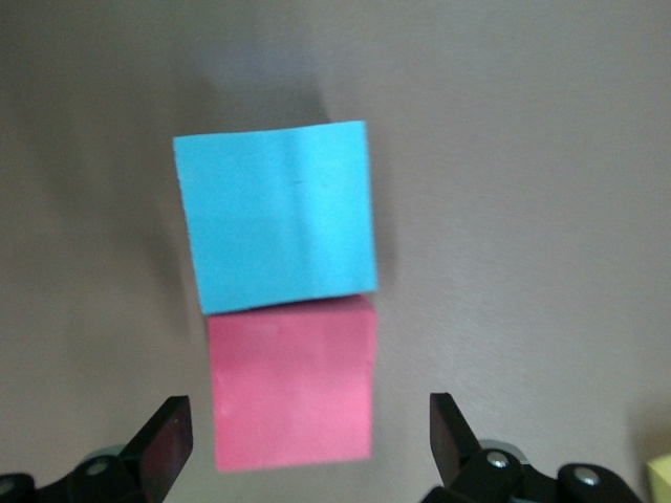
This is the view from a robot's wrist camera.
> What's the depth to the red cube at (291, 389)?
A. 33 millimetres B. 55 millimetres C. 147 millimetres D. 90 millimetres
C
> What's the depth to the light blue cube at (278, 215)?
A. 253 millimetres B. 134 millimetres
B
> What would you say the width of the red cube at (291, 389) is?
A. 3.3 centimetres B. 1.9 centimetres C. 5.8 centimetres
C
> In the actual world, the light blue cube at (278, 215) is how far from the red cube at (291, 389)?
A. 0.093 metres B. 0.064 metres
B
